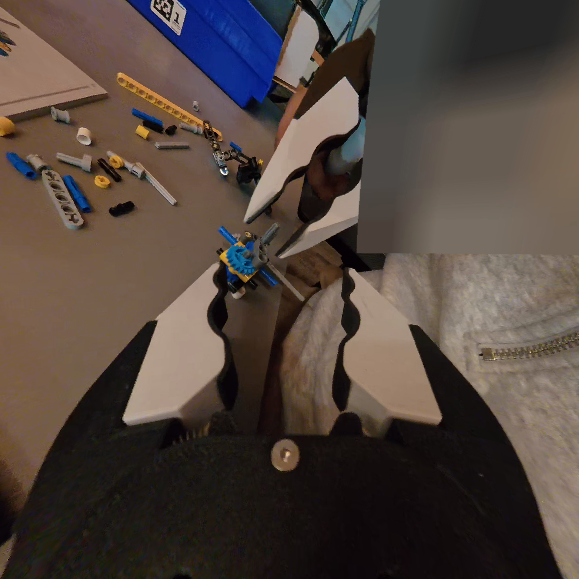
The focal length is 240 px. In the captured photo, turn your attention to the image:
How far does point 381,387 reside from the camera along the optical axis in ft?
0.223

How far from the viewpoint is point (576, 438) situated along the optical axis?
10.3 centimetres

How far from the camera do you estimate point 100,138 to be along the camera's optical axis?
0.579 ft

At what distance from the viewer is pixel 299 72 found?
1.297 feet

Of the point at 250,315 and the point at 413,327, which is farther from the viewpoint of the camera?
the point at 250,315

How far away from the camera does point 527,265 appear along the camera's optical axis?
0.499ft

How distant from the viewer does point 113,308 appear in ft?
0.416

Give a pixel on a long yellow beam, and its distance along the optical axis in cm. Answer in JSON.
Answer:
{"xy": [166, 105], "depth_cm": 24.3}

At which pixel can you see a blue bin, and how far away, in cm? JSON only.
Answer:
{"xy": [219, 40], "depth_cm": 32.9}

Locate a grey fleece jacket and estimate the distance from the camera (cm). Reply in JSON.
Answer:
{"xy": [469, 313], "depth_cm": 16.2}

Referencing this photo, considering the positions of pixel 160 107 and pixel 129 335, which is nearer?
pixel 129 335

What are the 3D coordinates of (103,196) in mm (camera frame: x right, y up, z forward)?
(-119, 60, 156)

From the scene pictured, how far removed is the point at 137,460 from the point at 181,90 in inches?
14.85

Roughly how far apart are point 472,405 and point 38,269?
0.179 m

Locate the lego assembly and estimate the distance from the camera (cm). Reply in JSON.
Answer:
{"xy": [242, 261], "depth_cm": 15.4}

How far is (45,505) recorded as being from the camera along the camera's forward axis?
1.82 inches

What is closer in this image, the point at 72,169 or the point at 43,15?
the point at 72,169

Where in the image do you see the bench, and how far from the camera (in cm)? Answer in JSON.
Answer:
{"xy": [94, 297], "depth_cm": 12.4}

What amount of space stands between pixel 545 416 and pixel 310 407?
0.387 feet

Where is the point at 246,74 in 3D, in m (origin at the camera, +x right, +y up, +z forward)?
(-0.062, 0.311, 0.352)

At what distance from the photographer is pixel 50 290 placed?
0.373ft

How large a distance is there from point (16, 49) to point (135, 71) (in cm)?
10.8
